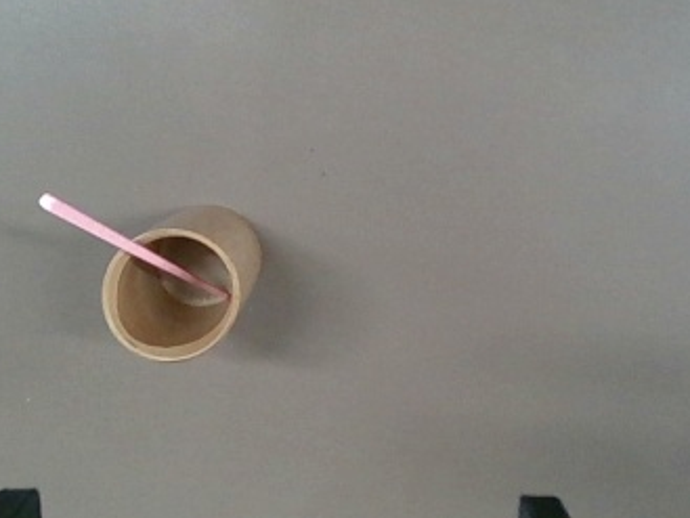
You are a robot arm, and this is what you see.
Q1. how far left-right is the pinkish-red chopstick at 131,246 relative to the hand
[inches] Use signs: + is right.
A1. -4.2

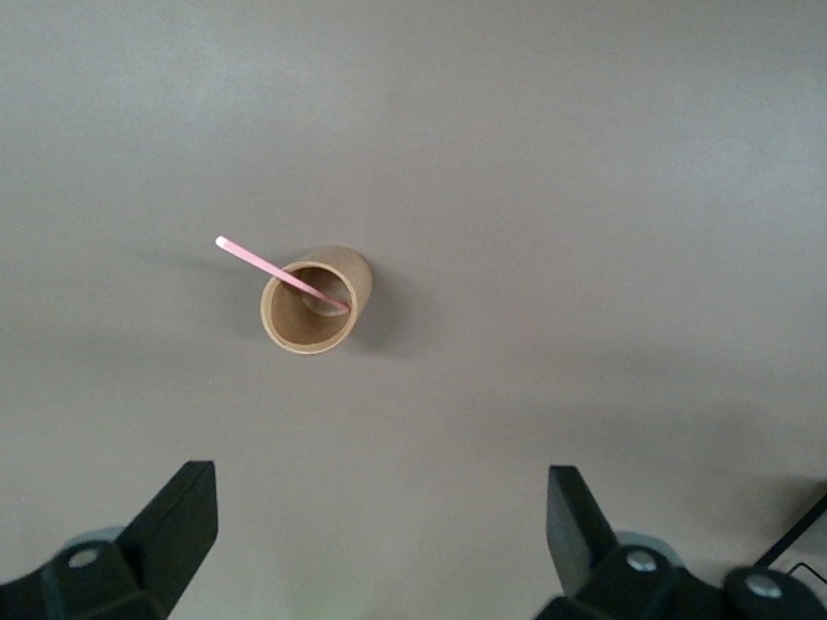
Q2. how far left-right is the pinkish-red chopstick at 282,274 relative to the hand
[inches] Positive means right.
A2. -4.0

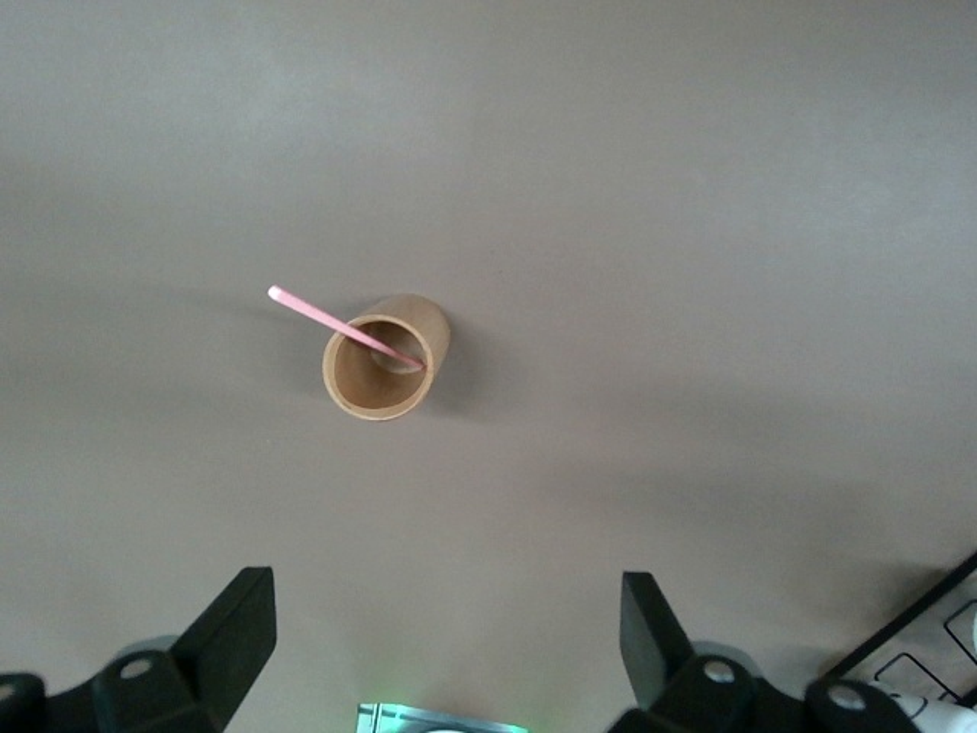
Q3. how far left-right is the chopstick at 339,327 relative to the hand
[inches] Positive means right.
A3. -3.6

